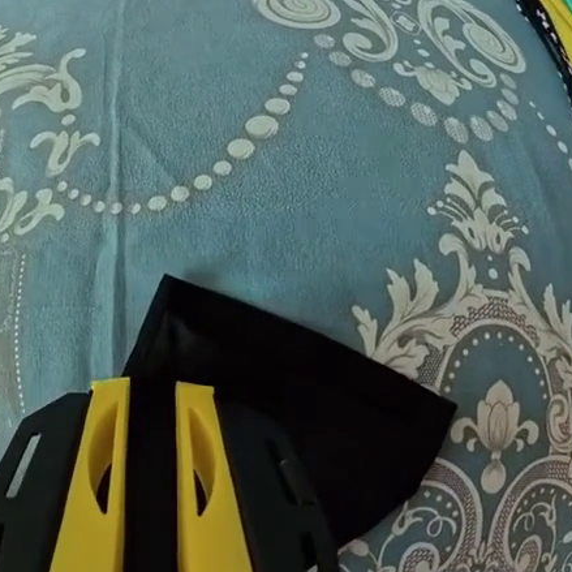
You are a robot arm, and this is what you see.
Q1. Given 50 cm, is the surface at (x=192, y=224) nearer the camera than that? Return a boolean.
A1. true

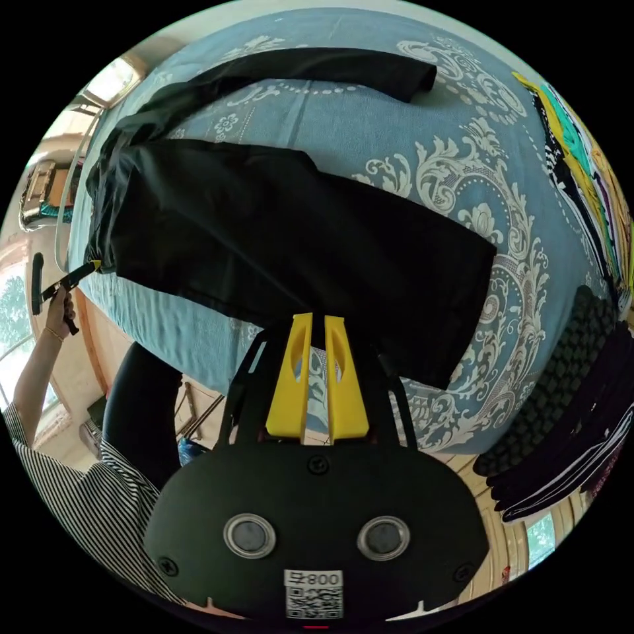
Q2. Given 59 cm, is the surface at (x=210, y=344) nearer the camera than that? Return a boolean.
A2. true

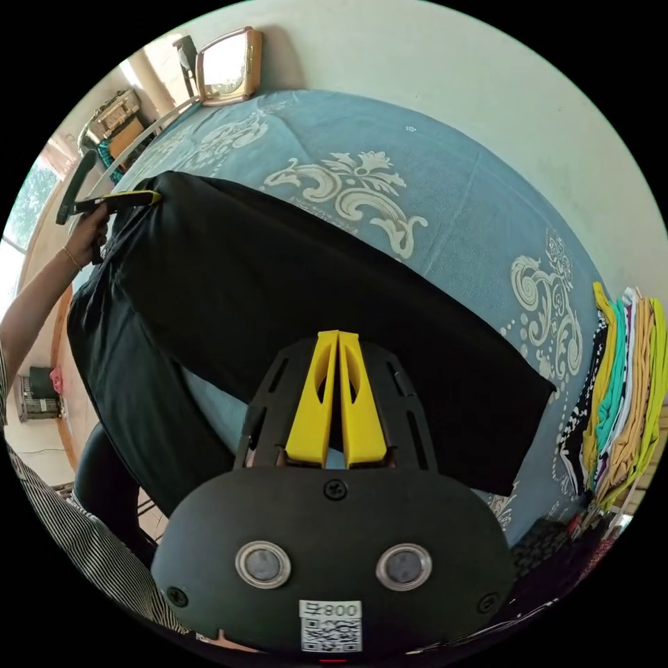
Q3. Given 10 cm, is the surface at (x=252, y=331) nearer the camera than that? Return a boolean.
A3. false

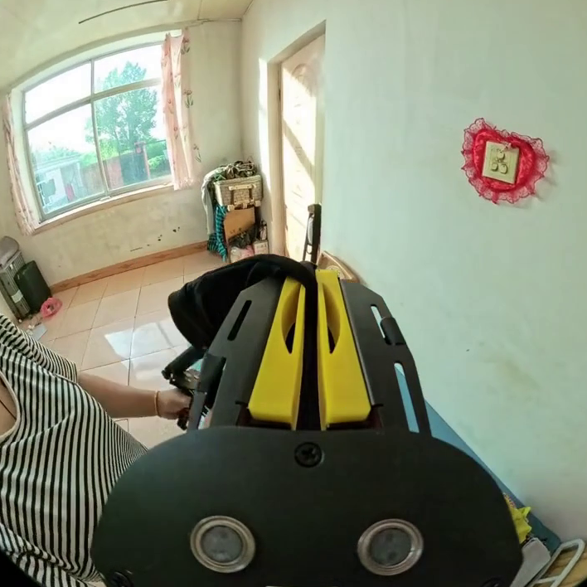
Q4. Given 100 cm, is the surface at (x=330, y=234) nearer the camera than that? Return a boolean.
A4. false

